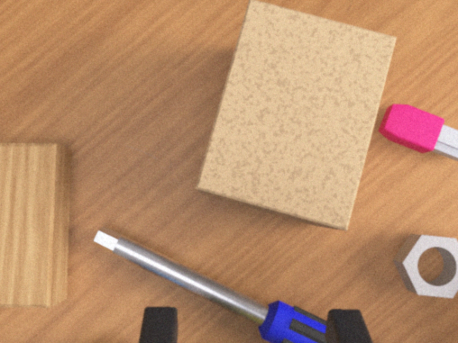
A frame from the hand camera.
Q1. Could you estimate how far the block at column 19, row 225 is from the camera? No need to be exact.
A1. Approximately 214 millimetres.

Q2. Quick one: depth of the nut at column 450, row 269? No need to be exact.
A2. Approximately 233 millimetres.

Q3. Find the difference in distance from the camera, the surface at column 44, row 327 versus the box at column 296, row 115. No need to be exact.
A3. Approximately 52 millimetres.

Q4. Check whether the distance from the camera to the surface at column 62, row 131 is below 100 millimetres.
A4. No.

